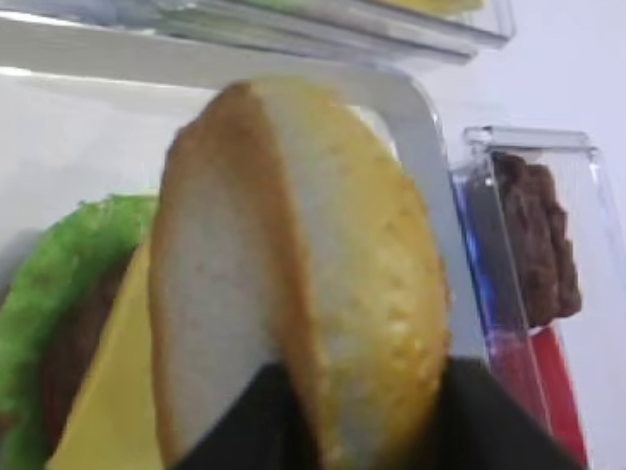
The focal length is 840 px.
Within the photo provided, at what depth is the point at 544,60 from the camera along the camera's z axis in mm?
579

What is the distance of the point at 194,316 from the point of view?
14.6 cm

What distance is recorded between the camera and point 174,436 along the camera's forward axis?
0.522ft

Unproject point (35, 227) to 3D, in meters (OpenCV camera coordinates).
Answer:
(-0.093, -0.002, 0.289)

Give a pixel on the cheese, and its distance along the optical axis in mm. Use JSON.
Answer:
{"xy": [105, 422], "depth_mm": 237}

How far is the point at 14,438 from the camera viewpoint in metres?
0.245

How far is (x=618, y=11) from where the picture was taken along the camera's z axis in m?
0.688

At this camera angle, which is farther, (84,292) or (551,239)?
(551,239)

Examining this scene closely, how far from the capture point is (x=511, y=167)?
0.402 m

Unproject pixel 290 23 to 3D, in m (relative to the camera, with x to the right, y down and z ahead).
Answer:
(-0.009, -0.084, 0.337)

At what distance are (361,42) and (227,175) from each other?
0.852 ft

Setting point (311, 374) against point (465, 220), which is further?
point (465, 220)

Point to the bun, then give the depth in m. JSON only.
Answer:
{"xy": [307, 299], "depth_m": 0.103}

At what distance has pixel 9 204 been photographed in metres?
0.285

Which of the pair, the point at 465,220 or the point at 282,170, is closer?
the point at 282,170

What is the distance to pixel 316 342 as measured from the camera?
0.101 m

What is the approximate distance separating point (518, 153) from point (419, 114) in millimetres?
58

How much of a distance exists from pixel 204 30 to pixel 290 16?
0.034 meters

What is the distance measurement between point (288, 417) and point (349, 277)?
0.061 ft
